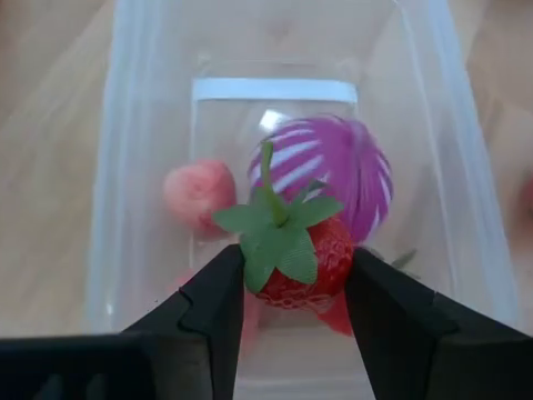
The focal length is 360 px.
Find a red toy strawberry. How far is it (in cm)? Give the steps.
Location: (294, 239)
Opposite edges: (247, 287), (319, 195)
Size in pixels = √((319 − 247)² + (287 − 195)²) = 117 px
Actual size ≈ 3.2 cm
Distance from the camera = focal length × actual size / size in pixels = 360 × 3.2 / 117 = 9.8 cm
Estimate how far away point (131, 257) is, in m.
0.150
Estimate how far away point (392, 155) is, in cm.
17.5
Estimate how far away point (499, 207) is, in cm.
17.1
